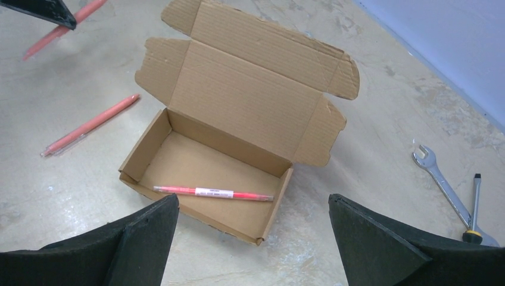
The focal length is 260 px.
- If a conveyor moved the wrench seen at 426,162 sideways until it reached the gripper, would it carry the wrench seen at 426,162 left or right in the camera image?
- left
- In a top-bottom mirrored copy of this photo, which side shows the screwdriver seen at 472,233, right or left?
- right
